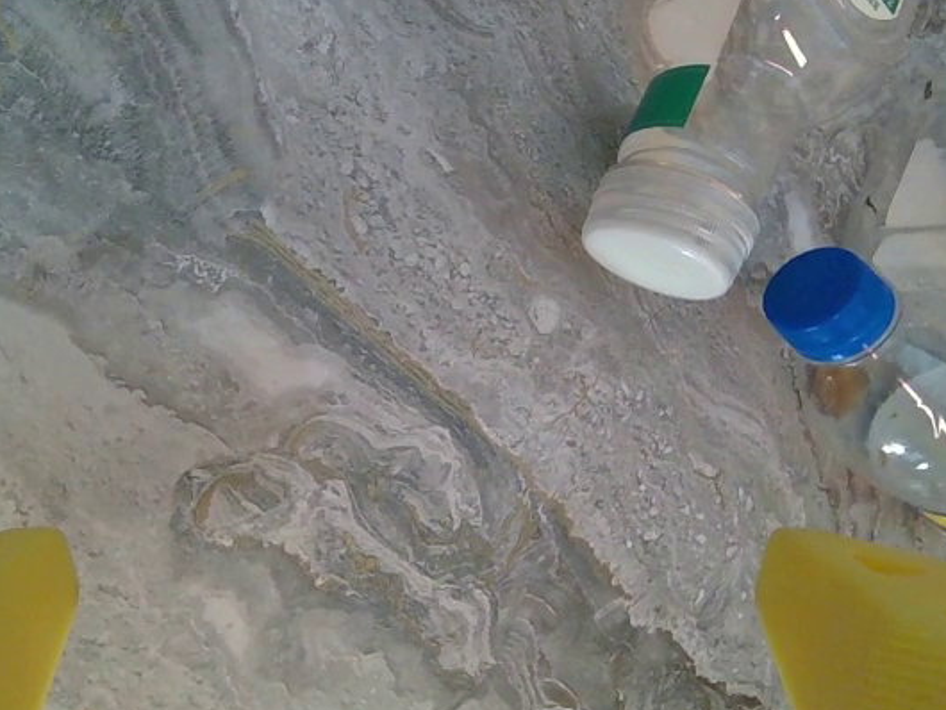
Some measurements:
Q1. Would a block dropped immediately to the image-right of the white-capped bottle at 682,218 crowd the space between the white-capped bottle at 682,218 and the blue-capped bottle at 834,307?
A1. yes

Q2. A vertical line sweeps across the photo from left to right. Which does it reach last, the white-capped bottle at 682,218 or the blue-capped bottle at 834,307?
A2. the blue-capped bottle

